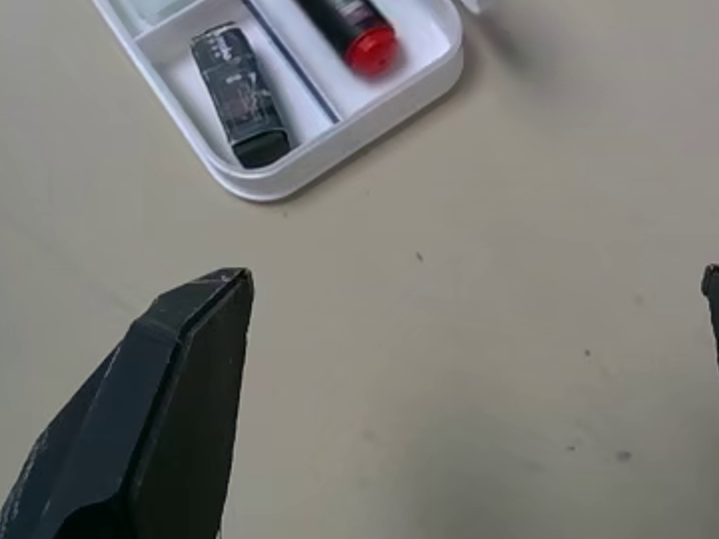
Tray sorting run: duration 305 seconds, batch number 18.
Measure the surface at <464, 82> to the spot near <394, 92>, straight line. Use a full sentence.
The actual distance between the surface at <464, 82> and the spot near <394, 92> is close to 0.028 m.
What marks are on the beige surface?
Small dark specks
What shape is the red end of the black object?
Round
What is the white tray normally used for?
Storage
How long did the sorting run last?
The sorting run lasted 305 seconds.
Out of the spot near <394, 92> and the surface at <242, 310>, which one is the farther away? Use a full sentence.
Between the spot near <394, 92> and the surface at <242, 310>, the greater distance from the camera belongs to the spot near <394, 92>.
